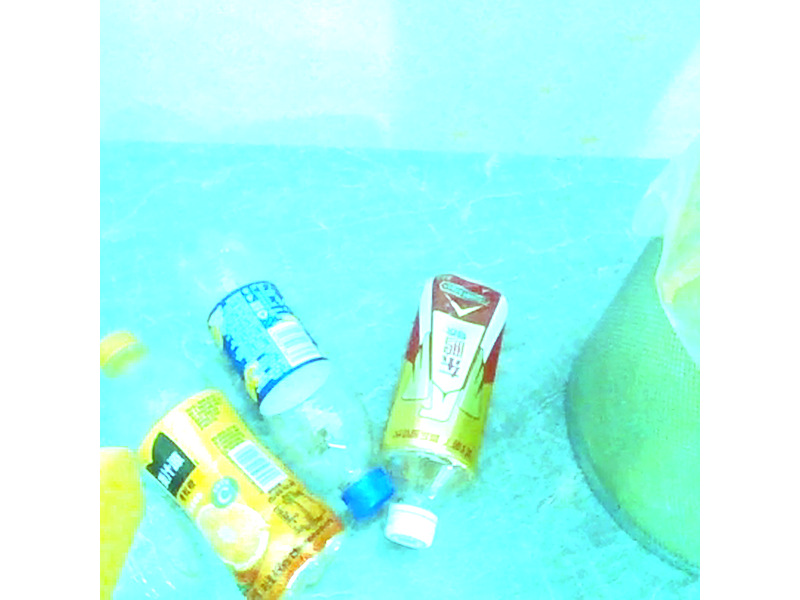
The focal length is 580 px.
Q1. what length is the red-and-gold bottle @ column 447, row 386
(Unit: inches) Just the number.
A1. 7.3

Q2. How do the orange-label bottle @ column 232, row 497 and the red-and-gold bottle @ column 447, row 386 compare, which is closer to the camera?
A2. orange-label bottle

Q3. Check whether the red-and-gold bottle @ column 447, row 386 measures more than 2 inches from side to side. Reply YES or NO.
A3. YES

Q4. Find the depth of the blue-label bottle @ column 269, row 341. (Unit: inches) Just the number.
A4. 15.3

